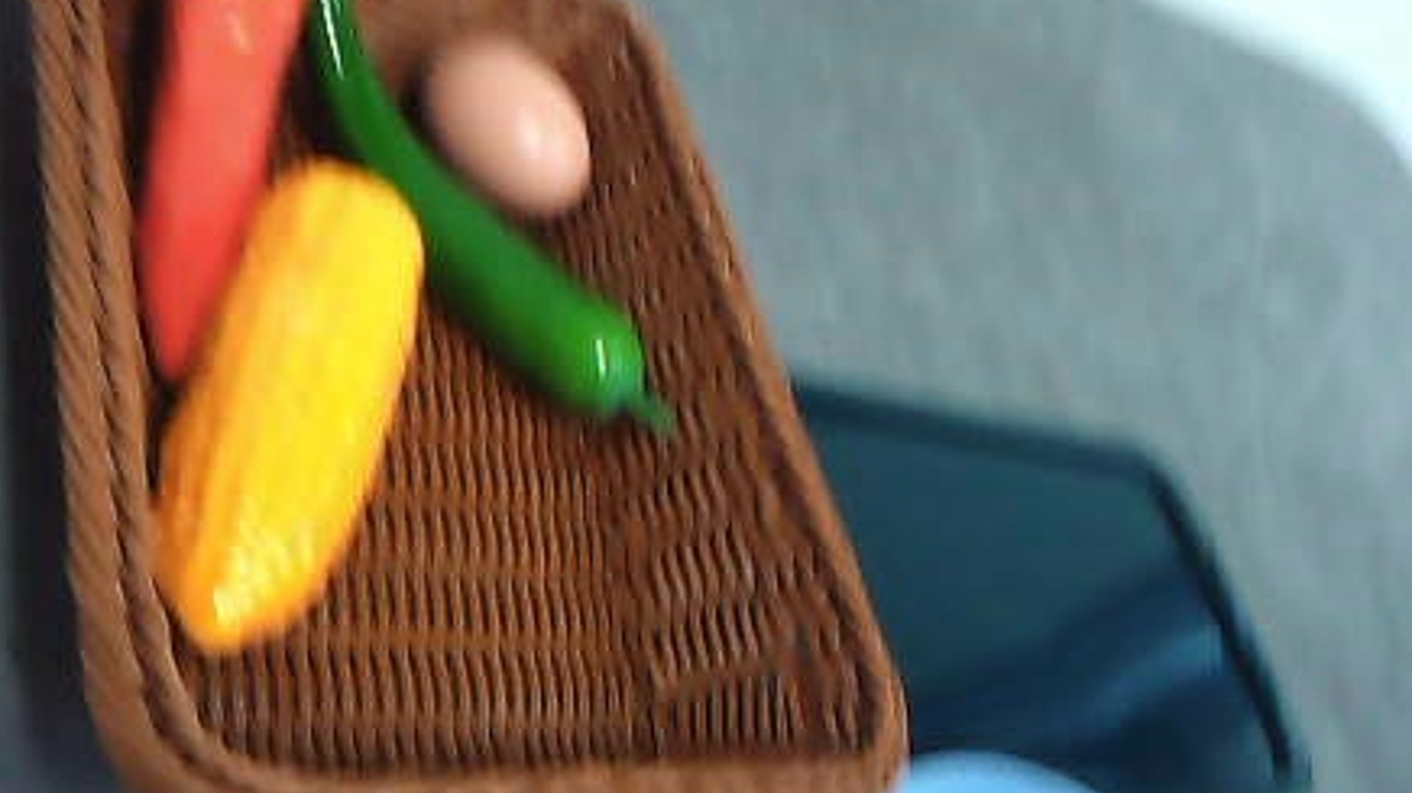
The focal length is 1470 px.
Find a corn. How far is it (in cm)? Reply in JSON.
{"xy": [273, 438], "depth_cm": 32.4}
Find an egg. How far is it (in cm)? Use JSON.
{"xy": [506, 118], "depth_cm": 45.0}
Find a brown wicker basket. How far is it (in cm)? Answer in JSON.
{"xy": [578, 632], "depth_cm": 40.3}
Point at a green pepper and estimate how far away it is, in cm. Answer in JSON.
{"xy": [532, 312], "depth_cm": 41.5}
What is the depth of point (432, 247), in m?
0.422
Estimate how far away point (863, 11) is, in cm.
74.8
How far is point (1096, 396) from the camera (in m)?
0.655
